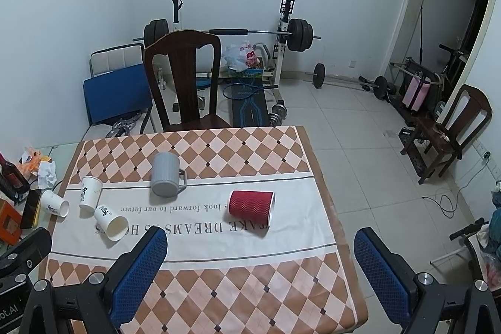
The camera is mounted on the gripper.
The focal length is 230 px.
the red cup at (246, 206) maximum length: 4.4in
lens-to-red cup at (246, 206) distance: 22.0in
estimated width of the red cup at (246, 206): 2.9in
3D distance between the grey cup at (167, 173) and the red cup at (246, 206): 9.2in
